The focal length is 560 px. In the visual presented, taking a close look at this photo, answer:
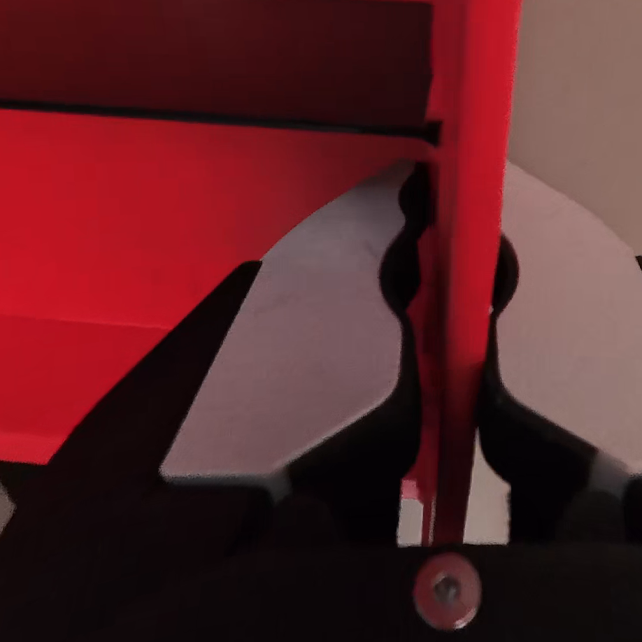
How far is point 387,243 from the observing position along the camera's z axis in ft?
0.325

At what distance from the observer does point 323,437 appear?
0.073 meters

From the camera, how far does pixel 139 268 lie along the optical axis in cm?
22.4

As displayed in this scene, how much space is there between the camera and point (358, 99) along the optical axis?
10.2 centimetres

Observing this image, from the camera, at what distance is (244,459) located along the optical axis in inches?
2.92

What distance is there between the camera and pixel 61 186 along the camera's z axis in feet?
0.680

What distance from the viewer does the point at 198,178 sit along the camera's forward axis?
191 mm

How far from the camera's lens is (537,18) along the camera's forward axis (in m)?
0.129

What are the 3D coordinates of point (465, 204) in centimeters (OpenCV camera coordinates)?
(2.0, -1.6, 7.3)

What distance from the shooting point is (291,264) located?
99mm
